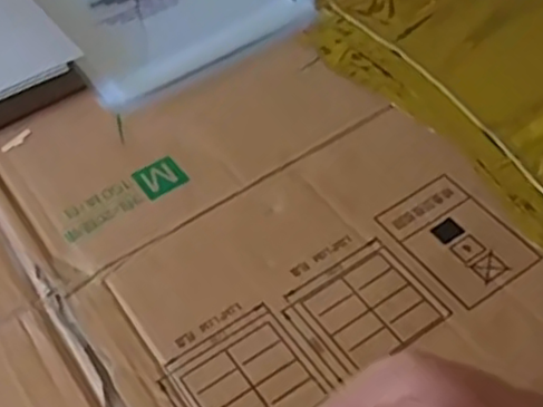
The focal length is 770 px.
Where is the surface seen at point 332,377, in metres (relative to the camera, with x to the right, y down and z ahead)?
(0.036, 0.103, 0.459)

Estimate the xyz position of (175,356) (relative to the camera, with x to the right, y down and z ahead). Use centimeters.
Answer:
(-5.9, 9.4, 47.3)

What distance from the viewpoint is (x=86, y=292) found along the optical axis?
50.5 centimetres

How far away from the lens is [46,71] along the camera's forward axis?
63.3 centimetres

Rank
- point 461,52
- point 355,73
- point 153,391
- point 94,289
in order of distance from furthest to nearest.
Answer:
point 461,52
point 355,73
point 94,289
point 153,391

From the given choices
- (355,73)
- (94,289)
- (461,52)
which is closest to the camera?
(94,289)

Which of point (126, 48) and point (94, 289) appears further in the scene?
point (126, 48)

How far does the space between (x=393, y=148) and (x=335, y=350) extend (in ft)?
0.579

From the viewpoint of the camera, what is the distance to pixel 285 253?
51.5 cm

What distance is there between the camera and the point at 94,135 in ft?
1.979

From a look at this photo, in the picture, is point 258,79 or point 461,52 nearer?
point 258,79

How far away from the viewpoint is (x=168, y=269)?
514mm

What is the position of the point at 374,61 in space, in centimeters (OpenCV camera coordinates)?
(8.5, -11.8, 63.8)

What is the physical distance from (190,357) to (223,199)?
0.415 feet

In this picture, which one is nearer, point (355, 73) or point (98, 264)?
point (98, 264)

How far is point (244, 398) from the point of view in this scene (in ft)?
1.488

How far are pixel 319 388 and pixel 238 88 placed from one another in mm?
273

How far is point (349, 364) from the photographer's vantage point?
18.27 inches

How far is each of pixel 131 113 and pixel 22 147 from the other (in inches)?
3.55

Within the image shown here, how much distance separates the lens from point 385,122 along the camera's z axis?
1.932 feet

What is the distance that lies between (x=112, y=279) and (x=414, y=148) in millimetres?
242

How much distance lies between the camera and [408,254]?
0.512 m

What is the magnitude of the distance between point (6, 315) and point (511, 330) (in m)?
0.321
